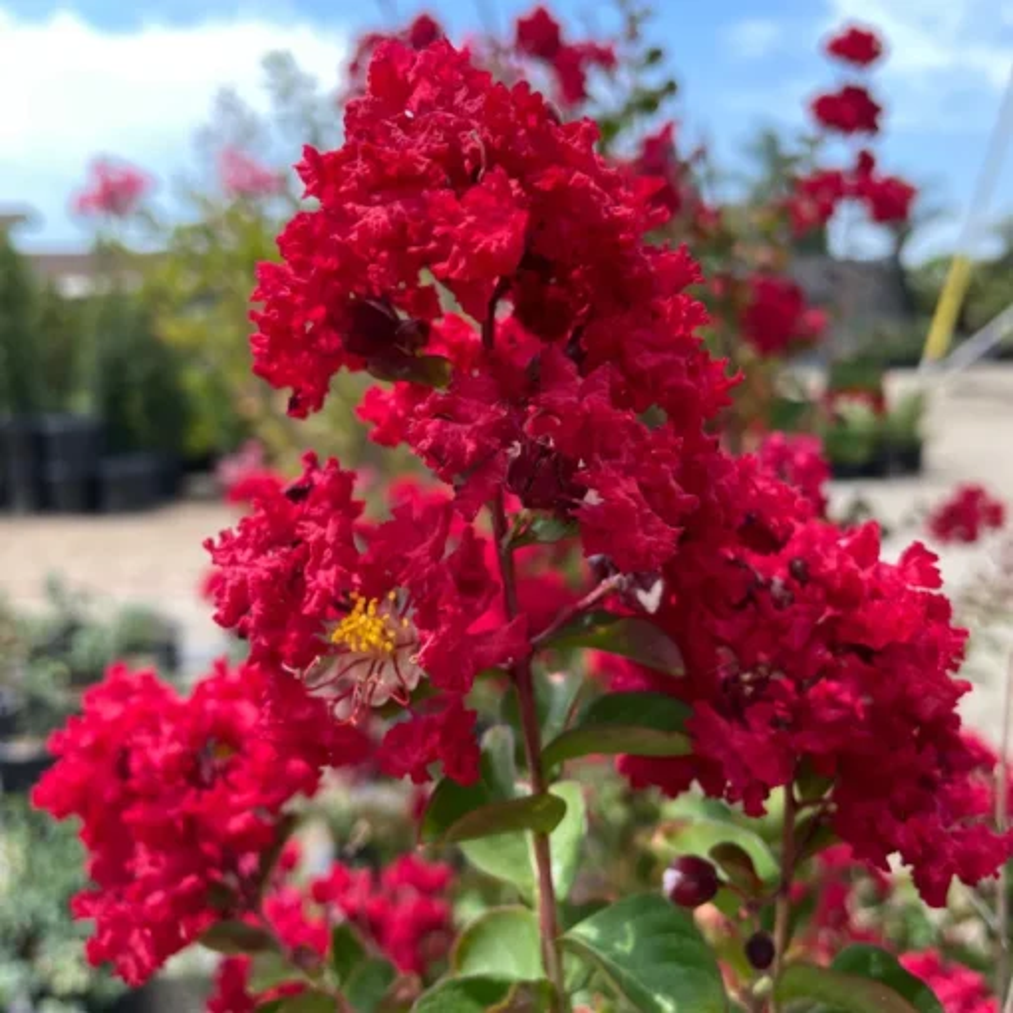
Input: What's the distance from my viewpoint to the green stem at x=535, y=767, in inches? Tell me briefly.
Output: Depth: 17.1 in.
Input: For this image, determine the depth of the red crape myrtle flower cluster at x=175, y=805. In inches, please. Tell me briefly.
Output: Close to 18.8 in.
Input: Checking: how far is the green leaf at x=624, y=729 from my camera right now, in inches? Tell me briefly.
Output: It's 16.6 in away.
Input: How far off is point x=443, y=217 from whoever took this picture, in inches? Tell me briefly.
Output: Looks like 15.3 in.
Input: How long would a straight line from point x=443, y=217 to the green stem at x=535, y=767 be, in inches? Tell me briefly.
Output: About 4.8 in apart.
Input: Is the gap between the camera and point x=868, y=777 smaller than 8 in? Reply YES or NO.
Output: NO
